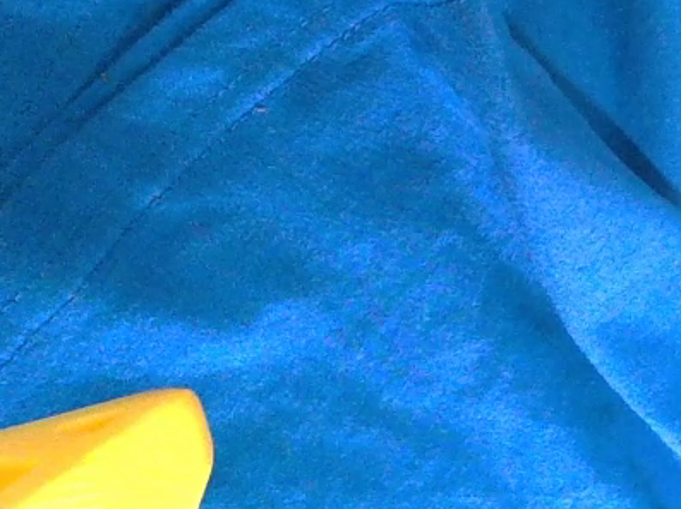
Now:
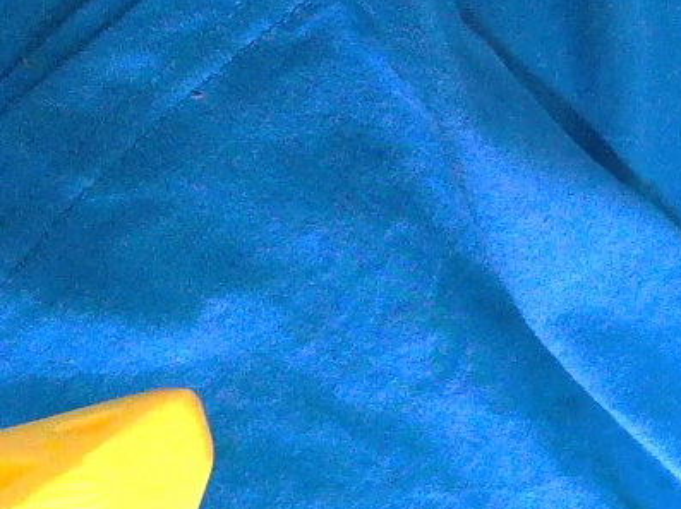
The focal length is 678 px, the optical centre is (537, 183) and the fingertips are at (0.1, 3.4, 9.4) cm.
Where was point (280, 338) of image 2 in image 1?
[331, 343]
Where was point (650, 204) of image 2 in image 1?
out of view
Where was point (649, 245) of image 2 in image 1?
out of view
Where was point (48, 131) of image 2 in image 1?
[122, 142]
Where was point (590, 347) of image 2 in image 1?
[628, 356]
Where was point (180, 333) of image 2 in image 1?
[239, 337]
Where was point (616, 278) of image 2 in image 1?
[655, 289]
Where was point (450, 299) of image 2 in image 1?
[494, 307]
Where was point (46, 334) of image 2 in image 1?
[117, 337]
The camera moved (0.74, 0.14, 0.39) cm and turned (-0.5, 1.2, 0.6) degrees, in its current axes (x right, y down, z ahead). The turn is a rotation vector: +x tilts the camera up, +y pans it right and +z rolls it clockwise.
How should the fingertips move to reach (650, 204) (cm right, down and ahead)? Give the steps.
Match in image 1: out of view, so can't triangulate
Depth by eye ≈ 18.5 cm
Right of the camera = (x - centre x) × depth / focal length = (650 - 537) × 18.5 / 678 = 3.1 cm
Down from the camera = (y - centre y) × depth / focal length = (204 - 183) × 18.5 / 678 = 0.6 cm
Offset = (right, down, depth) - fingertips = (3.1, 0.6, 18.5) - (0.1, 3.4, 9.4) = (3.0, -2.8, 9.1) cm
Would the fingertips close on that exact spot? no
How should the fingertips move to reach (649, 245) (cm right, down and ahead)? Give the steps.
Match in image 1: out of view, so can't triangulate
Depth by eye ≈ 18.3 cm
Right of the camera = (x - centre x) × depth / focal length = (649 - 537) × 18.3 / 678 = 3.0 cm
Down from the camera = (y - centre y) × depth / focal length = (245 - 183) × 18.3 / 678 = 1.7 cm
Offset = (right, down, depth) - fingertips = (3.0, 1.7, 18.3) - (0.1, 3.4, 9.4) = (2.9, -1.7, 8.9) cm
Would the fingertips close on that exact spot? no
